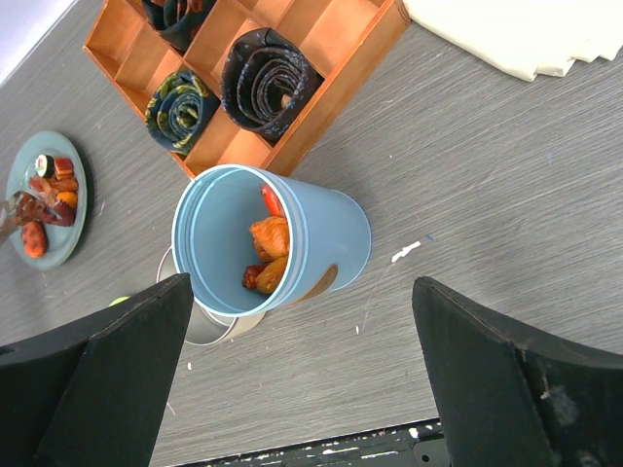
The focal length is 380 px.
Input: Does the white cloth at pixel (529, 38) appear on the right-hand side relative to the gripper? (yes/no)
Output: Yes.
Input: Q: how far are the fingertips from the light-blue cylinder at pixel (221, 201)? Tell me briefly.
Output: About 17.4 cm from the light-blue cylinder at pixel (221, 201).
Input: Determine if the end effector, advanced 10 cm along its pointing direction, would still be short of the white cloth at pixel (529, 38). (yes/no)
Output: Yes.
